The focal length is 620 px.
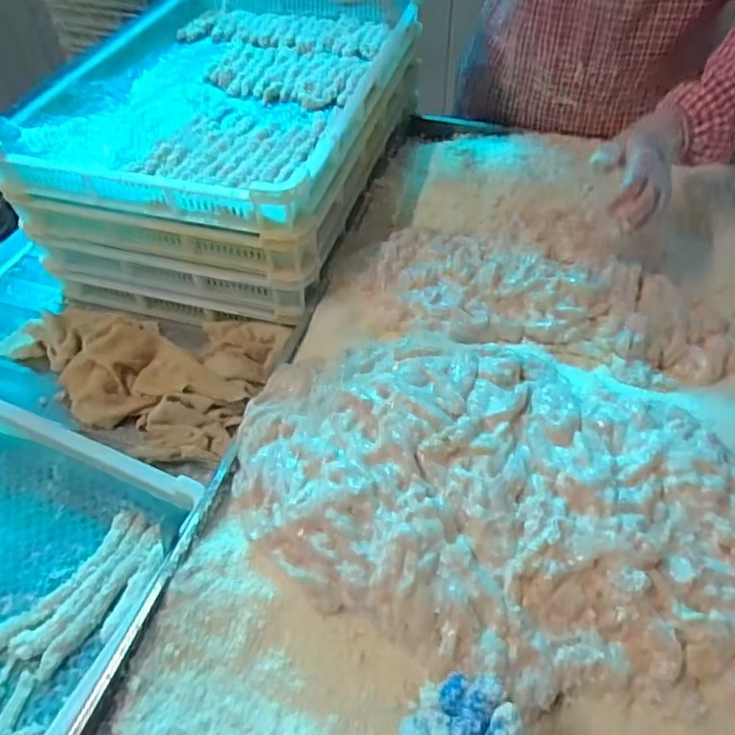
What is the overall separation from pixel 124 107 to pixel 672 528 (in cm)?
79.7

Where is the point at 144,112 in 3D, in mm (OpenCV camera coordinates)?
(-294, -337, 804)

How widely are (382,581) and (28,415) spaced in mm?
454

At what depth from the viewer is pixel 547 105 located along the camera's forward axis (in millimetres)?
930

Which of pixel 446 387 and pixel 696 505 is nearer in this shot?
pixel 696 505

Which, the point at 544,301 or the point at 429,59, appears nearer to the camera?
the point at 544,301

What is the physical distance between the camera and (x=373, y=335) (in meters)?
0.69

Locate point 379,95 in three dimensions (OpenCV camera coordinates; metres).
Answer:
(0.016, -0.375, 0.840)

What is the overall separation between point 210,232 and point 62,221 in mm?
213

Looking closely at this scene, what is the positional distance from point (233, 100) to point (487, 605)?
70.2cm

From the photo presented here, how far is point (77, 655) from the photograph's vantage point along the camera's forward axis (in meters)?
0.54

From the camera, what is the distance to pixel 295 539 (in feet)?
1.65

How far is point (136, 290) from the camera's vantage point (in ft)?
2.62

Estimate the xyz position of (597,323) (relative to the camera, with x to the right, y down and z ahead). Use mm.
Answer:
(240, -46, 644)

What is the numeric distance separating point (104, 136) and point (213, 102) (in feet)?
0.50

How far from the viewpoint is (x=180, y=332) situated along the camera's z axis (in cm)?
80.4

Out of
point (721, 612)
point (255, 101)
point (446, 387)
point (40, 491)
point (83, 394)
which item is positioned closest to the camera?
point (721, 612)

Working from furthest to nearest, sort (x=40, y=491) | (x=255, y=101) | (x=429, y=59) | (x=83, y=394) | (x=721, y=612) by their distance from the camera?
(x=429, y=59) > (x=255, y=101) > (x=83, y=394) > (x=40, y=491) > (x=721, y=612)

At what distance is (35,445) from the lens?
0.67 metres

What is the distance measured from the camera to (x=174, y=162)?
27.82 inches

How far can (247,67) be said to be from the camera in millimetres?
865

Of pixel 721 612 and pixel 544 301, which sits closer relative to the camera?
pixel 721 612

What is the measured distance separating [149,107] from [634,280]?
2.134ft
